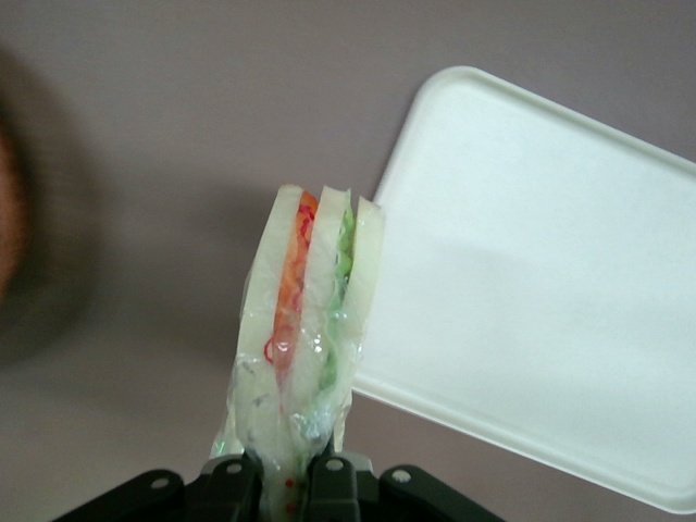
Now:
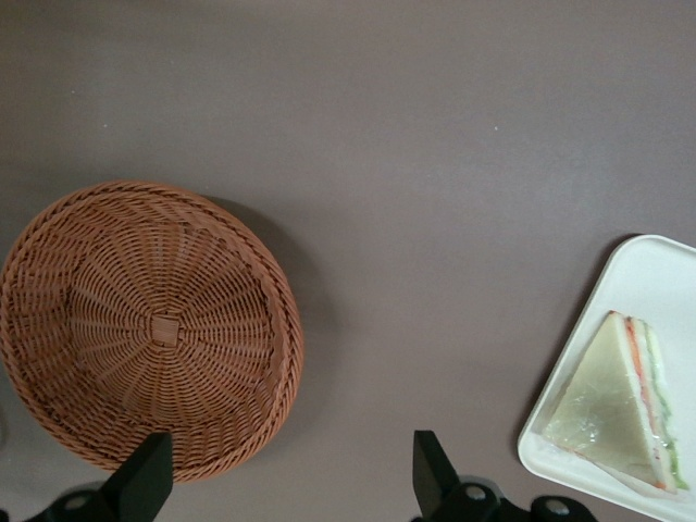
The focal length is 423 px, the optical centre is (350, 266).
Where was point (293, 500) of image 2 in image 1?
[57, 418]
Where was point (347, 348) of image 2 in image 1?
[102, 223]
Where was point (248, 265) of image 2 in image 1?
out of view
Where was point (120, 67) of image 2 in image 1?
out of view
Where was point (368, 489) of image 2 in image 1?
[145, 405]
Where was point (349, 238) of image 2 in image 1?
[90, 75]
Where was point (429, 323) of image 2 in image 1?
[198, 191]
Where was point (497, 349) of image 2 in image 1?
hidden
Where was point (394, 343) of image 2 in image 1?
[158, 217]
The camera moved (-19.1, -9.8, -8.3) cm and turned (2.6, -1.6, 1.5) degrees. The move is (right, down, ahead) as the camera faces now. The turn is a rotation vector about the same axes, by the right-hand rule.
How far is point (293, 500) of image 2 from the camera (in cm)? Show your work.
Match in image 1: (57, 418)
Lens distortion: small
Without the rotation = (57, 418) rotated by (-2.6, 1.6, -1.5) degrees = (73, 444)
Shift in x = 73 - 293 = -220 px
Pixels from centre = 73 - 350 = -277 px
Depth = (focal length * move right - pixels from centre * move ahead) / shift = (423 * (-19.1) - (-277) * (-8.3)) / (-220) = (-8079.3 - 2299.1) / (-220) = -10378.4 / (-220) = 47.2 cm
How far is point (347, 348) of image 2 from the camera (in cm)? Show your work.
Match in image 1: (102, 223)
Lens distortion: small
Without the rotation = (102, 223) rotated by (-2.6, 1.6, -1.5) degrees = (118, 249)
Shift in x = 118 - 347 = -229 px
Pixels from centre = 118 - 350 = -232 px
Depth = (focal length * move right - pixels from centre * move ahead) / shift = (423 * (-19.1) - (-232) * (-8.3)) / (-229) = (-8079.3 - 1925.6) / (-229) = -10004.9 / (-229) = 43.7 cm
